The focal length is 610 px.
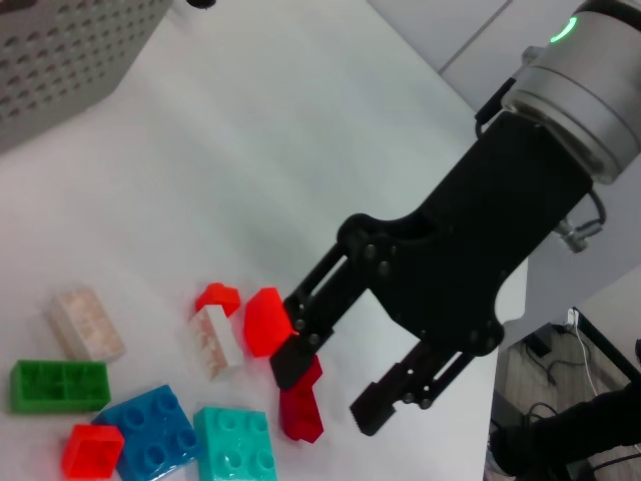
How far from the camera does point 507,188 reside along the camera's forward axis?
0.224 meters

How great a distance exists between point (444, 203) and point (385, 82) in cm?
49.1

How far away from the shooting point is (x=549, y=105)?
21.7 centimetres

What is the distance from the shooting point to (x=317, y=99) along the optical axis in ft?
1.768

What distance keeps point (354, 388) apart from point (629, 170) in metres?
0.670

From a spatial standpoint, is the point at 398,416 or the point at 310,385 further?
the point at 398,416

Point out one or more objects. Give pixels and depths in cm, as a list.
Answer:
- dark red block (301, 402): 28.6 cm
- tabletop (301, 150): 45.9 cm

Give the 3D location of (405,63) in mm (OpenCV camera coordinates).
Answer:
(117, -232, 784)

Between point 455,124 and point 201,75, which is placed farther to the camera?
point 455,124

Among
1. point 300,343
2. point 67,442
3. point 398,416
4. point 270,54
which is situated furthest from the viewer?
point 270,54

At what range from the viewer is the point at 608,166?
0.721ft

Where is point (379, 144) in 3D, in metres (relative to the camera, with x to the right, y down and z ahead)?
(0.061, -0.093, 0.566)

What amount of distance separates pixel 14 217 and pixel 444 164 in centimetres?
47.5

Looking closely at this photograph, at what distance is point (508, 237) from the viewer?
0.752 ft

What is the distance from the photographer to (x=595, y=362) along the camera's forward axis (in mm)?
2437

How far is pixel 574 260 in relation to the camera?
35.98 inches

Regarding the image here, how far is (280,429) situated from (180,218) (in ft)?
0.397

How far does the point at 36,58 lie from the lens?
232mm
